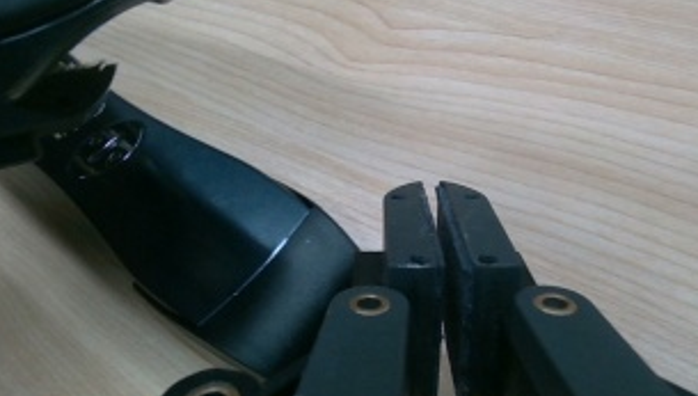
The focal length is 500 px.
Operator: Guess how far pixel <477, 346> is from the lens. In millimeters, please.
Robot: 75 mm.
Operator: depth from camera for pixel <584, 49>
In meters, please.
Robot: 0.179 m.
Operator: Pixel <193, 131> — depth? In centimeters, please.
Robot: 20.0 cm.
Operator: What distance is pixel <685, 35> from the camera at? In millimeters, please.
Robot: 171 mm.
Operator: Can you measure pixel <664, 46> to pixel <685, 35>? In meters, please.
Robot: 0.010 m.
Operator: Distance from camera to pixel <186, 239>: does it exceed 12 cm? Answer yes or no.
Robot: Yes.
